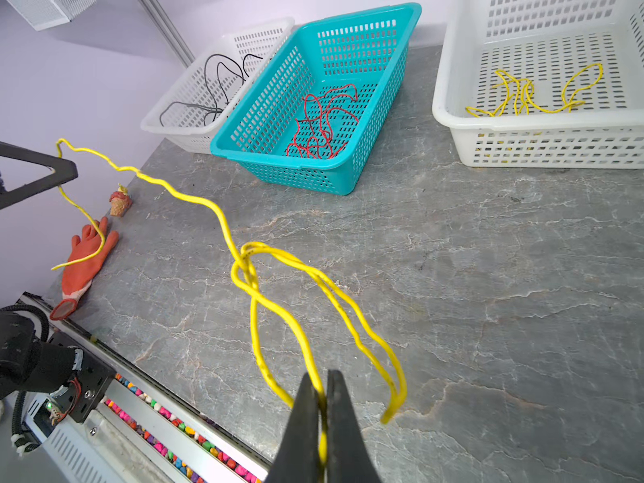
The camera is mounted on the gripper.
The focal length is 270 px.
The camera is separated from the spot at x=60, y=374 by 413 mm.
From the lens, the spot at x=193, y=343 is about 398 mm away.
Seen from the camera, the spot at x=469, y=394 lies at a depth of 265 mm.
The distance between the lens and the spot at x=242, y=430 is 319 mm.
